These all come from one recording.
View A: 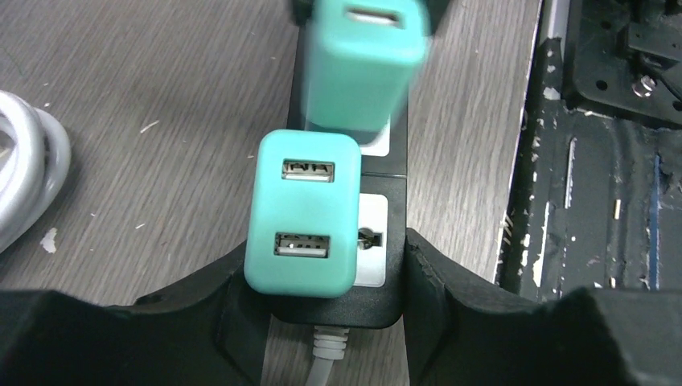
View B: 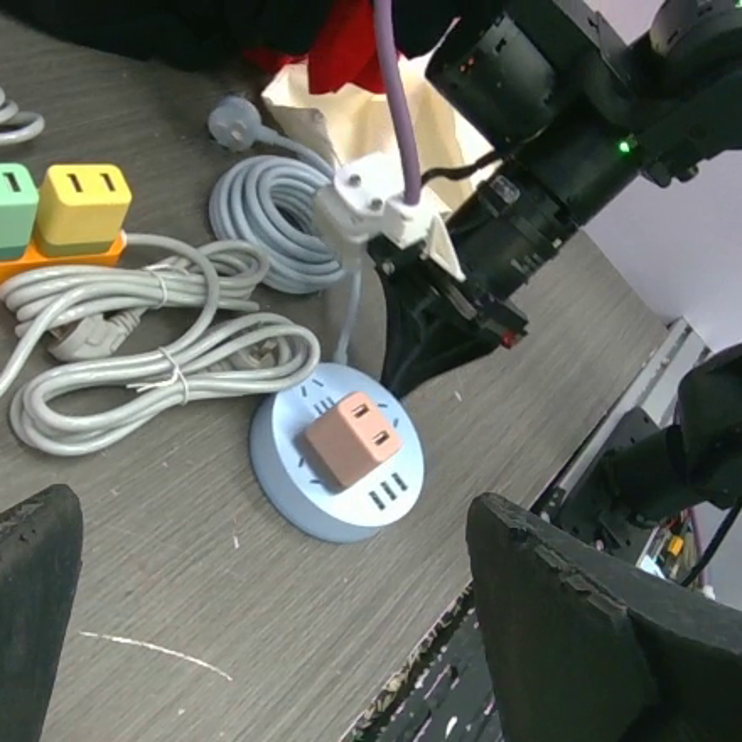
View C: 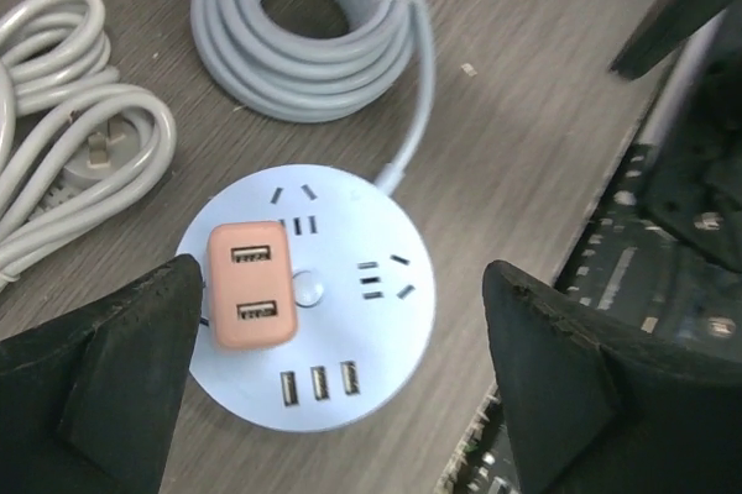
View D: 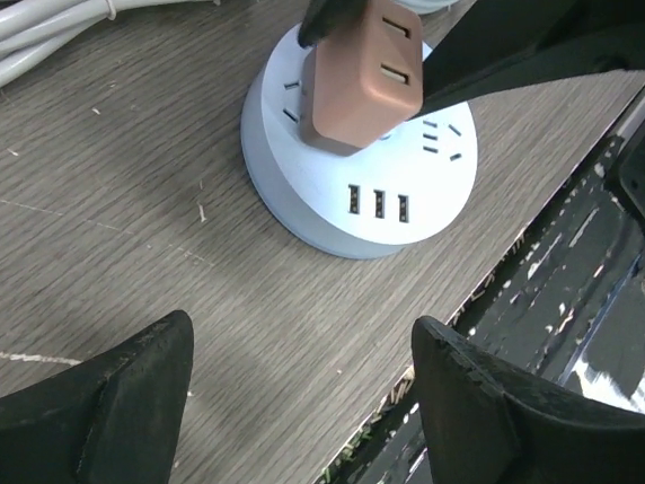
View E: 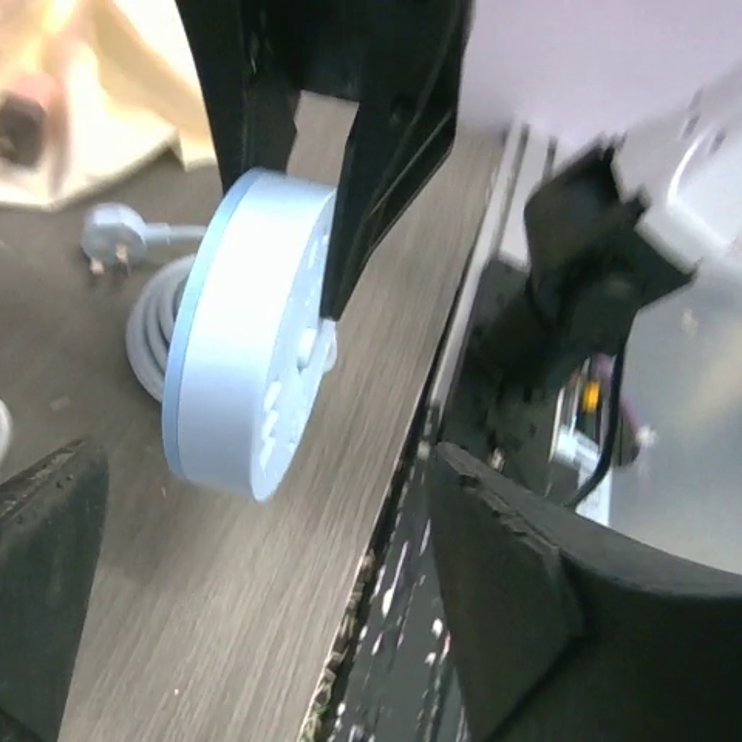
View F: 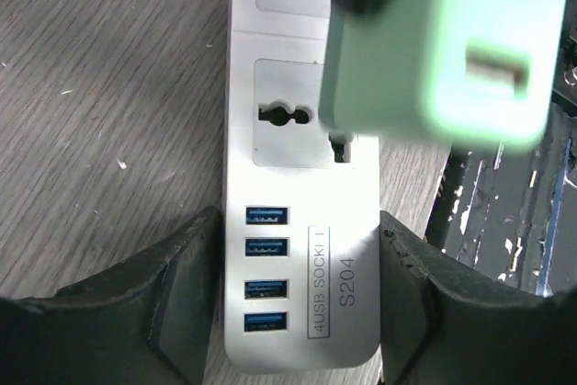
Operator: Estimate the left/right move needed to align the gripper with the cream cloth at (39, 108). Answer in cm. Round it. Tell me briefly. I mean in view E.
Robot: Best guess: 14cm left.
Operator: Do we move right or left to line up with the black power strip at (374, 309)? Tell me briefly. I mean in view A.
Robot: Right, that's it.
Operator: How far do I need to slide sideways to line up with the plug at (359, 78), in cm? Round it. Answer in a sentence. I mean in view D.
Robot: I'd say 2cm right.
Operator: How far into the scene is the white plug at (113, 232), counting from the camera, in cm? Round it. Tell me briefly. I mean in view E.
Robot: Depth: 40cm.
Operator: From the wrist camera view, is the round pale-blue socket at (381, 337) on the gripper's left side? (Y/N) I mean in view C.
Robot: N.
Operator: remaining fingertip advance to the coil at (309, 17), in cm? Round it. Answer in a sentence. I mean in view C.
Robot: It's 18cm.
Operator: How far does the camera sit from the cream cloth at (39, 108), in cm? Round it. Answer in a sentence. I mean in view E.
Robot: I'd say 40cm.
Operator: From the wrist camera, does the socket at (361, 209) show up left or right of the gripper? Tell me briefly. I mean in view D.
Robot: The socket at (361, 209)? right.
